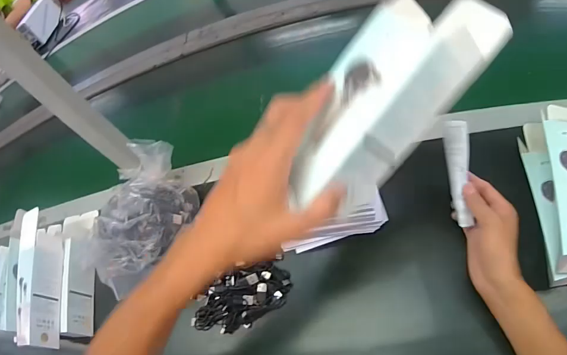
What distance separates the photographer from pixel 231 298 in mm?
448

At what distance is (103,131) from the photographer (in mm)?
442

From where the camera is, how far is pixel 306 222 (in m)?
0.248

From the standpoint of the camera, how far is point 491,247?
0.321 m

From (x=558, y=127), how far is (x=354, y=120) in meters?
0.261

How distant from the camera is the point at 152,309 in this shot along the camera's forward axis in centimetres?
26.1

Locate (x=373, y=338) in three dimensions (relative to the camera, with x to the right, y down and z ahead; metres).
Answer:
(0.108, 0.195, 0.405)

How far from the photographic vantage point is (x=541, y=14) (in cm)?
54.2

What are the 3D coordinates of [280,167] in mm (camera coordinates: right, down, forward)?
(-2, -7, 255)

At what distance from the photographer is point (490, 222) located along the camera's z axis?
1.114 ft

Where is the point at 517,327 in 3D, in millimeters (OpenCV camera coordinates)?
(237, 148, 292)

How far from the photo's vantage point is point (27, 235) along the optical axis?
509mm

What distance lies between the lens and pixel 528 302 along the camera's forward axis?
28.9 centimetres
